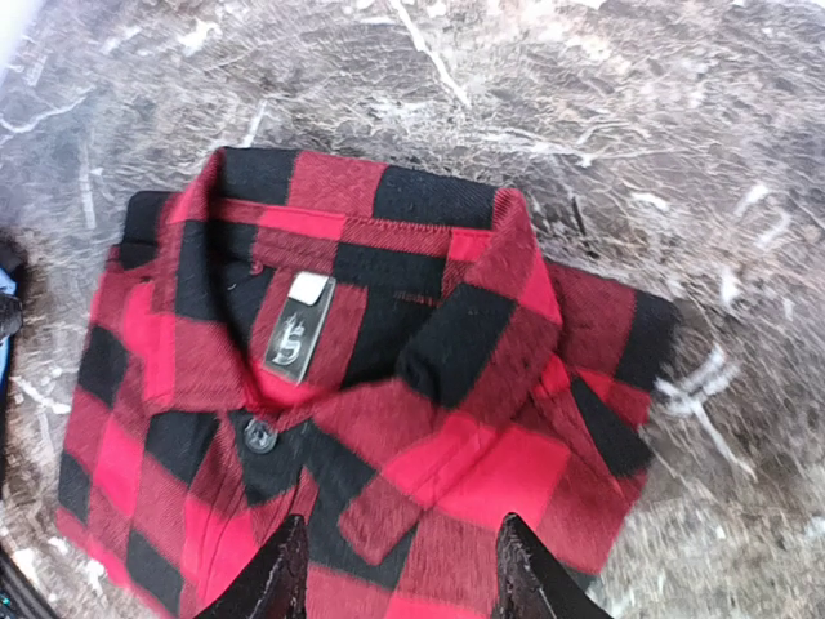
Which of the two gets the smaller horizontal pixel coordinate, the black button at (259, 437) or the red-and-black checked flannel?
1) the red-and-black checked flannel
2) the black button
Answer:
2) the black button
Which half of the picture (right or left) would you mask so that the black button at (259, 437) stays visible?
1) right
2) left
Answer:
1) right
